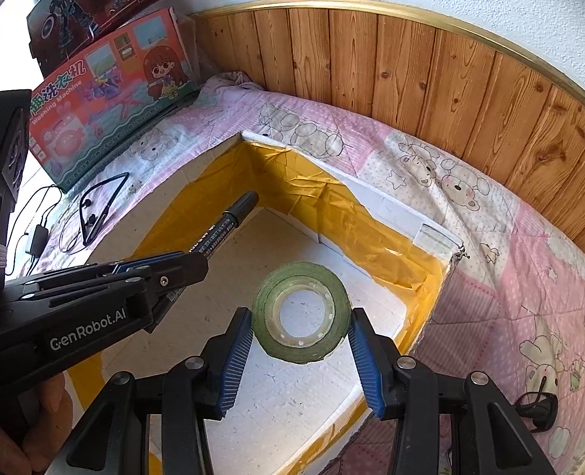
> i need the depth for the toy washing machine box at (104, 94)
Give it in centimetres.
~42.7 cm
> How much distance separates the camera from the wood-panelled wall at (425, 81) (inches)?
~12.2 in
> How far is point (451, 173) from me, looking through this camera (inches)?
~13.4 in
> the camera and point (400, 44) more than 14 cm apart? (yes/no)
Yes
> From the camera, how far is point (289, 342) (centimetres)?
~11.0 cm
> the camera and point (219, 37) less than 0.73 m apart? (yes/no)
Yes
